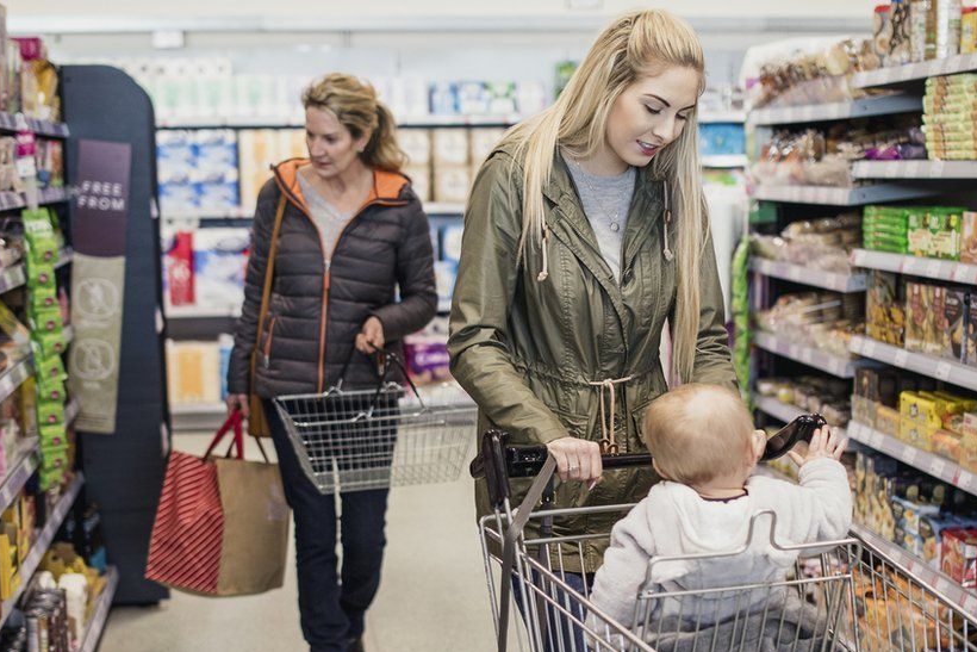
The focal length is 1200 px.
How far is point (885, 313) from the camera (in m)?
3.959
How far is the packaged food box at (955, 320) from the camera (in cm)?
345.1
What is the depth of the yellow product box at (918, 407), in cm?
363.1
